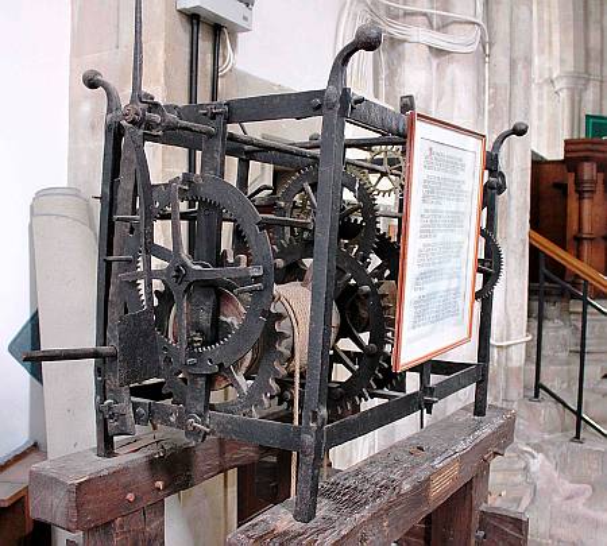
**Question:** How long is the large toothed gear at (234, 291), measured along its longest visible side?
A: 0.4 meters B: 0.2 meters
**Answer:** A

**Question:** Determine the length of the framed information sign.
A: 0.9 meters B: 0.7 meters C: 0.3 meters D: 0.5 meters
**Answer:** D

**Question:** Depth to the large toothed gear at (234, 291), please.
A: 2.1 meters B: 1.1 meters
**Answer:** A

**Question:** From where this photo was taken, how far away is the framed information sign?
A: 2.3 meters B: 4.9 meters
**Answer:** A

**Question:** Is the breadth of the weathered wood plank at (127, 477) smaller than 0.3 meters?
A: No B: Yes
**Answer:** B

